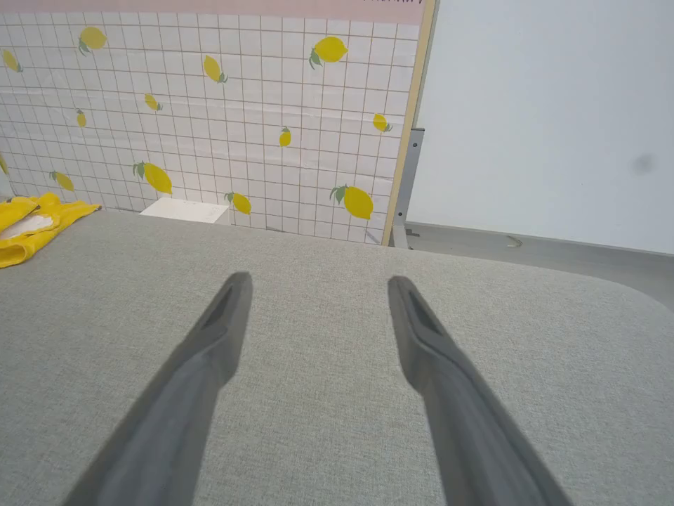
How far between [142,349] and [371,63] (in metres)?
0.748

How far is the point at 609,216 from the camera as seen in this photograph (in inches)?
43.37

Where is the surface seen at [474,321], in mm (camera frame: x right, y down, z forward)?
(134, 67, 350)

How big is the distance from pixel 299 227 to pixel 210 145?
33.1 centimetres

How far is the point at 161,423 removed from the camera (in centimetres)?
6.1

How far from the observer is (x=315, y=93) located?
815 millimetres

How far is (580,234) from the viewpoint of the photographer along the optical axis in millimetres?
1142

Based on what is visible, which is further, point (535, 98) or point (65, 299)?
point (535, 98)

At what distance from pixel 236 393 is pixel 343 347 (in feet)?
0.313

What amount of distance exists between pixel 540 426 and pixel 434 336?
0.801 ft

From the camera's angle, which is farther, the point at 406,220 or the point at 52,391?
the point at 406,220

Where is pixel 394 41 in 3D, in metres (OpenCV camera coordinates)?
(0.123, -0.454, 0.747)

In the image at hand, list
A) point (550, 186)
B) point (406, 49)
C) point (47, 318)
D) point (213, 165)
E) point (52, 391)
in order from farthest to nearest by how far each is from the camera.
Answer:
point (550, 186) → point (213, 165) → point (406, 49) → point (47, 318) → point (52, 391)

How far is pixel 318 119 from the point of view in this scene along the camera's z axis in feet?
2.775

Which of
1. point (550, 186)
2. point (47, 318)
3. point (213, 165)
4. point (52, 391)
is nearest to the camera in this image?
point (52, 391)

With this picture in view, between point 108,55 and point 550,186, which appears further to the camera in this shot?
point 550,186

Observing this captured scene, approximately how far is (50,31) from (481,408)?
118.8 cm

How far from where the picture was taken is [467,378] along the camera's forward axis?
2.90 inches

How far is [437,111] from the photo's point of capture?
984 millimetres

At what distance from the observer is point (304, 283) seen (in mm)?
367

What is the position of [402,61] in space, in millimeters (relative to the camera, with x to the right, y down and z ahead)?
(144, -420, 765)

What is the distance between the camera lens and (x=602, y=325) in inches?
14.81

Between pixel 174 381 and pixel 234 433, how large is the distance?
0.185 metres
